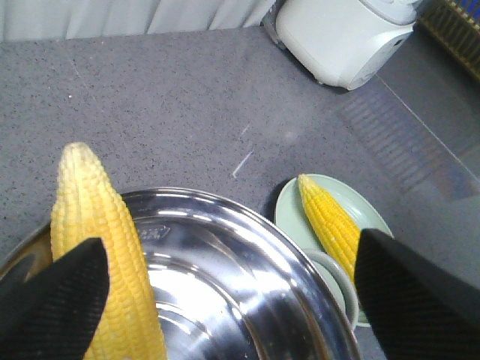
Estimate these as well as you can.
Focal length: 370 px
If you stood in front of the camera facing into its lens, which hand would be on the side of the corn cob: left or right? Left.
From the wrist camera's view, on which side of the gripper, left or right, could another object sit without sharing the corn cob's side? Left.
